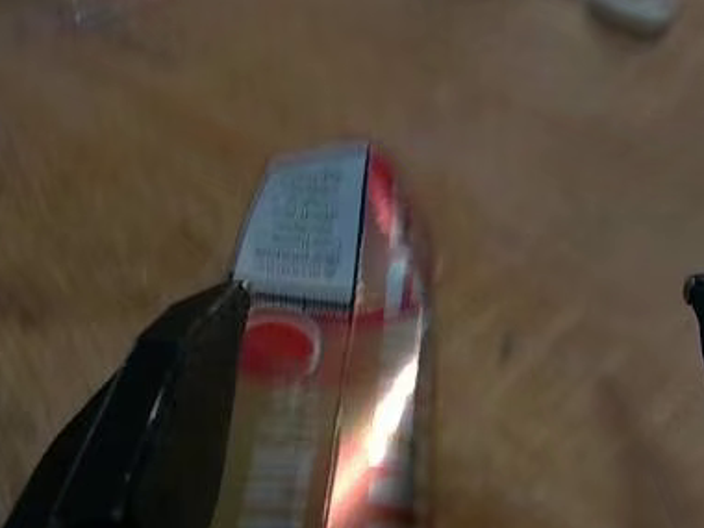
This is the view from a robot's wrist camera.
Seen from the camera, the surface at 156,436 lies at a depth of 76 millimetres.
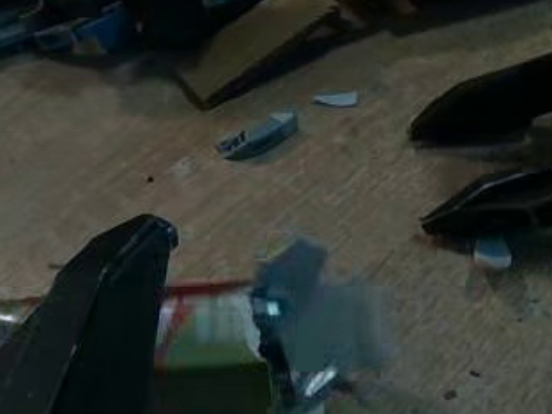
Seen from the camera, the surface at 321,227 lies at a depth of 275 millimetres.
